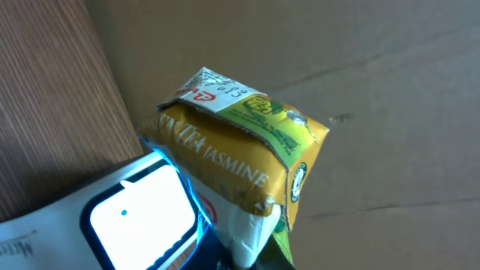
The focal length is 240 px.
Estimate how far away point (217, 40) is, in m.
0.26
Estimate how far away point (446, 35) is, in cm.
19.4
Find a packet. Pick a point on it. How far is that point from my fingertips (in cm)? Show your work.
Where the fingertips would meet: pixel (237, 223), depth ~ 9.5 cm
Packet: pixel (238, 141), depth ~ 6.6 cm
Forward = object depth - fingertip depth = 6.6 - 9.5 = -2.9 cm
Right of the fingertips ~ 0.0 cm
Down from the fingertips ~ -3.3 cm
Total distance = sqrt(forward**2 + right**2 + down**2) = sqrt((-2.9)**2 + 0.0**2 + (-3.3)**2) = 4.4 cm
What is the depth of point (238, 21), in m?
0.24
